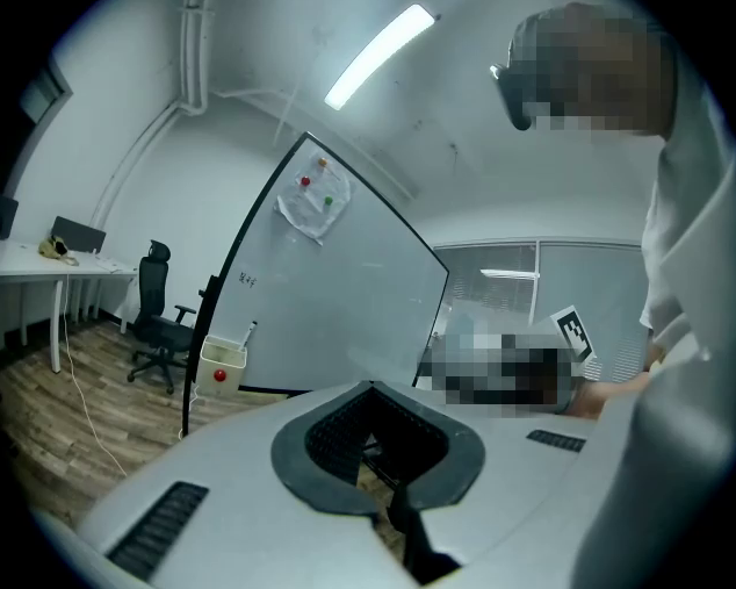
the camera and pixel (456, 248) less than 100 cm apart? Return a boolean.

false

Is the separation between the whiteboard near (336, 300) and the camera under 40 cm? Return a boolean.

false

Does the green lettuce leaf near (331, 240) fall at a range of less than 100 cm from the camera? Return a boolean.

I'd need a view that shows the green lettuce leaf, and this one doesn't.

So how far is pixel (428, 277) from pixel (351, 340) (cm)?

About 64 cm, straight-line.

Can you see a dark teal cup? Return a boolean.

false

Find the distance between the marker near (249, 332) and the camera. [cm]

Roughly 46 cm.

